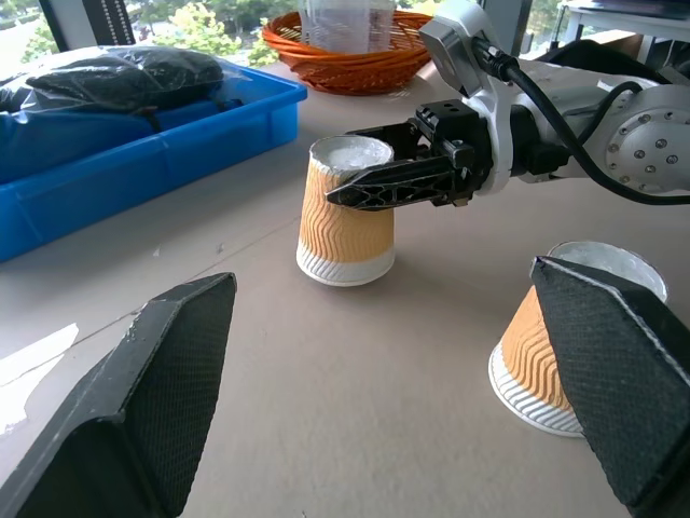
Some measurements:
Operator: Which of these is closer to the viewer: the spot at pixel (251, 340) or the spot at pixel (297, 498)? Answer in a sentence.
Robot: The spot at pixel (297, 498) is nearer the lens.
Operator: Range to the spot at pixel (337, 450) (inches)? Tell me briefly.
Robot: Around 9 inches.
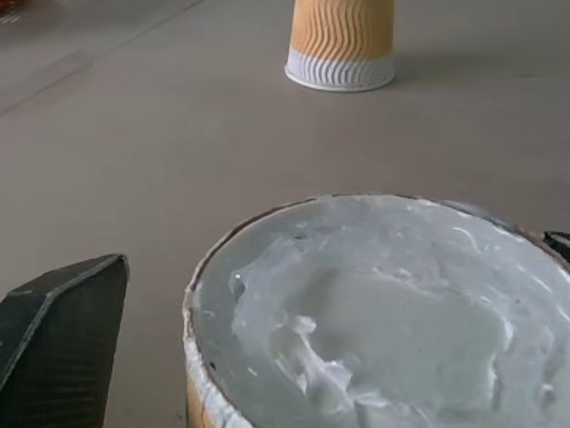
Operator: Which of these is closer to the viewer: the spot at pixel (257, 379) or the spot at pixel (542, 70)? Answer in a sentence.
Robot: The spot at pixel (257, 379) is nearer the lens.
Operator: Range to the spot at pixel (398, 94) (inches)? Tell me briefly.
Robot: Around 14 inches.
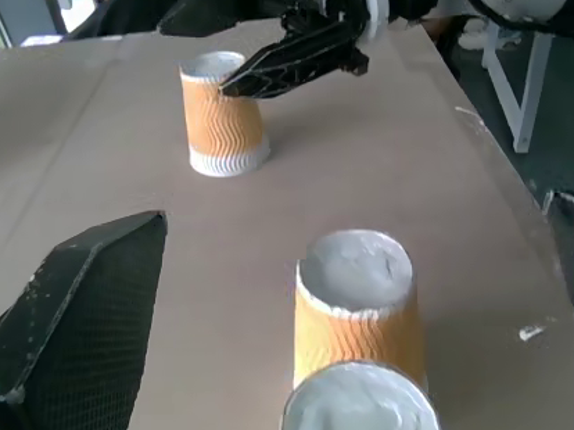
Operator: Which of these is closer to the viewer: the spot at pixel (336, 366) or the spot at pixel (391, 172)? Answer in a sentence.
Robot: The spot at pixel (336, 366) is nearer the lens.
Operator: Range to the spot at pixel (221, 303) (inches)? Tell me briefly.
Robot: Around 14 inches.
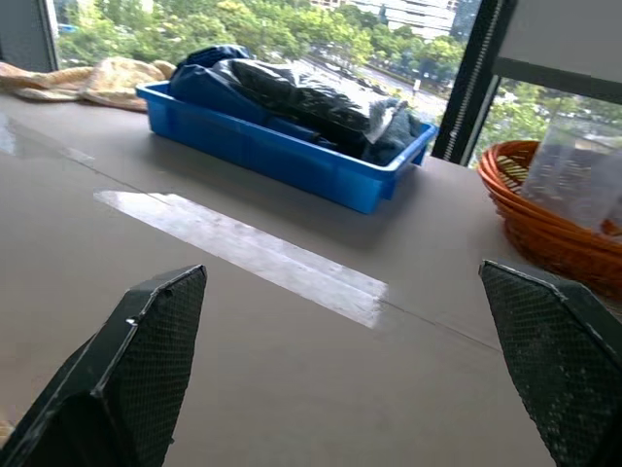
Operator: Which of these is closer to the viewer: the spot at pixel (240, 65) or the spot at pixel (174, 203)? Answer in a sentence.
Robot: The spot at pixel (174, 203) is nearer the lens.
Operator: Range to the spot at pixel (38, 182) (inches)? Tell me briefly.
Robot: Around 15 inches.
